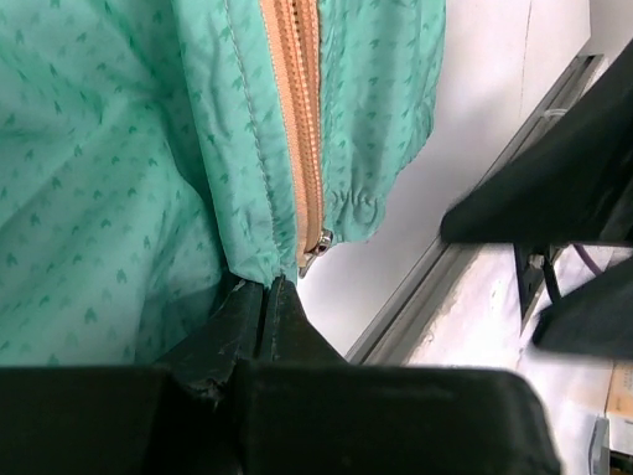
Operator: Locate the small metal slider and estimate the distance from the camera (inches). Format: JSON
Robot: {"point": [316, 243], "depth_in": 5.9}
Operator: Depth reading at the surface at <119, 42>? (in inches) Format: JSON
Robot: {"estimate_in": 4.2}
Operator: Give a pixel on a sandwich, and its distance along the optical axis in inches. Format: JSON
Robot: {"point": null, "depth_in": null}
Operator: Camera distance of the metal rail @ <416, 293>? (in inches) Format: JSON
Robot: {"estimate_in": 9.8}
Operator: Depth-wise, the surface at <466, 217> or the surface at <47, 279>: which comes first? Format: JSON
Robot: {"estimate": "surface at <47, 279>"}
